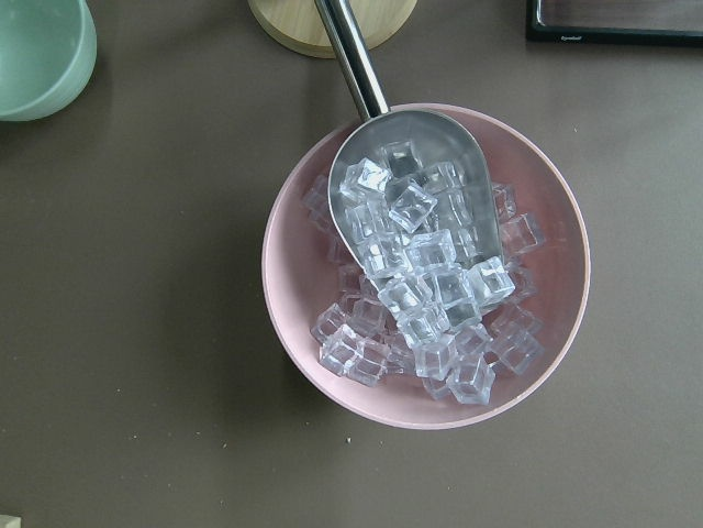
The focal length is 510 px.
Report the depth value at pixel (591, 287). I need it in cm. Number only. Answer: 39.7
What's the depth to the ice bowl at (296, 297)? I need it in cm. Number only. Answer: 34.5
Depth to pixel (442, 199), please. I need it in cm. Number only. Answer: 31.7
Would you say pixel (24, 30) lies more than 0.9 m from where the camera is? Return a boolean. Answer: false
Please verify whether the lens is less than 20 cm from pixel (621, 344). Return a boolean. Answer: false
